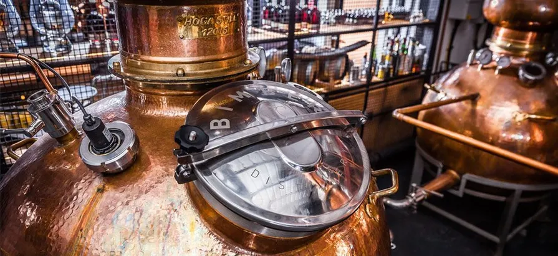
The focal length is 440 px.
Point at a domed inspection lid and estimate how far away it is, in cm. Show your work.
Position in the image: (275, 155)
Opposite edges: (182, 127), (367, 183)
Apparent size = sqrt((367 - 182)^2 + (183 - 127)^2) = 193 px
Real size: about 42.2 cm
Depth = focal length * real size / apparent size = 440 * 42.2 / 193 = 96.2 cm
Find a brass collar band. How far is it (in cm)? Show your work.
Position in the image: (182, 69)
Opposite edges: (108, 69), (257, 65)
Apparent size = sqrt((257 - 108)^2 + (69 - 65)^2) = 149 px
Real size: about 37.0 cm
Depth = focal length * real size / apparent size = 440 * 37.0 / 149 = 109.3 cm
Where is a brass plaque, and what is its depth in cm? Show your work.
Position in the image: (208, 25)
Opposite edges: (178, 27), (239, 22)
Apparent size = sqrt((239 - 178)^2 + (27 - 22)^2) = 61 px
Real size: about 14.9 cm
Depth = focal length * real size / apparent size = 440 * 14.9 / 61 = 107.5 cm
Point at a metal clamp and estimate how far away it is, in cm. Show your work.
Position in the image: (271, 133)
Opposite edges: (176, 155), (361, 112)
Apparent size = sqrt((361 - 176)^2 + (155 - 112)^2) = 190 px
Real size: about 41.5 cm
Depth = focal length * real size / apparent size = 440 * 41.5 / 190 = 96.1 cm
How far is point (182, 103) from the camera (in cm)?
114.1
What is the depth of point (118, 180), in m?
1.000
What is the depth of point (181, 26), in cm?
104.6
